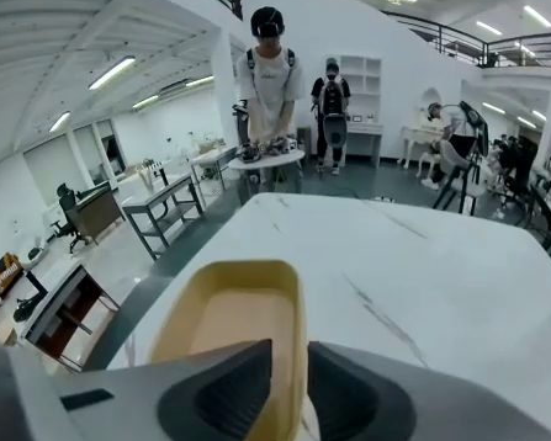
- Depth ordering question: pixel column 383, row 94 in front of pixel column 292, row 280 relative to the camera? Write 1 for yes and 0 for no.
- 0
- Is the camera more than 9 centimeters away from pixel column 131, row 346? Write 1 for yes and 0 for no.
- 1
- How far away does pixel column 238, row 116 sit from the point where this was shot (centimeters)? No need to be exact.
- Approx. 229 centimeters.
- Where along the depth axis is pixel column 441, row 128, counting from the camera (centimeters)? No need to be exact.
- Approx. 252 centimeters.
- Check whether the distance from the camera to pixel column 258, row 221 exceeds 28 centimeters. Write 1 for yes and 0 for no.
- 1
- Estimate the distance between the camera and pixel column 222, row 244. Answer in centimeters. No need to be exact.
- Approx. 30 centimeters.
